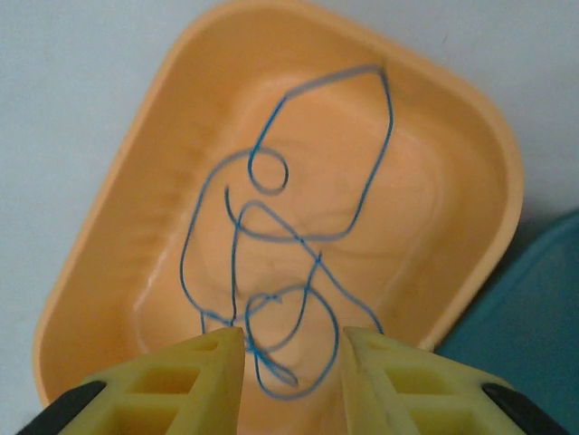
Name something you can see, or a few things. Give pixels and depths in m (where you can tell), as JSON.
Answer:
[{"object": "blue cable", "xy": [271, 237]}, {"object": "orange tray", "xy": [108, 227], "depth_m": 0.183}]

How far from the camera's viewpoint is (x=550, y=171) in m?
0.18

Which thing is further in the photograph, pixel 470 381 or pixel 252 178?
pixel 252 178

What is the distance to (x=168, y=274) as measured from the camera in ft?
0.76

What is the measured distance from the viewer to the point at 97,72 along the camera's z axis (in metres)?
0.24

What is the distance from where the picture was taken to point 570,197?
17.9 cm

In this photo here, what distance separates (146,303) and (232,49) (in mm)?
168

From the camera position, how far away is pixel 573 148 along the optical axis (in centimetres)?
17.8

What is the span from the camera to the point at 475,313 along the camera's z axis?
0.426 ft

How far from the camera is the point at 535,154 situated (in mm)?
182

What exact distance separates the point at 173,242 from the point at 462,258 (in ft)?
0.55

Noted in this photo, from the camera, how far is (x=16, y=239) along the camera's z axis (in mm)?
270

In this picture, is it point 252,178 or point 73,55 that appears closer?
point 252,178

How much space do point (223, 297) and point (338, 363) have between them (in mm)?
81

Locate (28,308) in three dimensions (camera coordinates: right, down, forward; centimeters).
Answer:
(-19.9, 7.0, 27.1)

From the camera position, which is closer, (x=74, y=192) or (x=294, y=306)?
(x=294, y=306)

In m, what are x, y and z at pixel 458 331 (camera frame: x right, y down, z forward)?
(0.064, 0.043, 0.132)

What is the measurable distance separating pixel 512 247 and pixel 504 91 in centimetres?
9.3
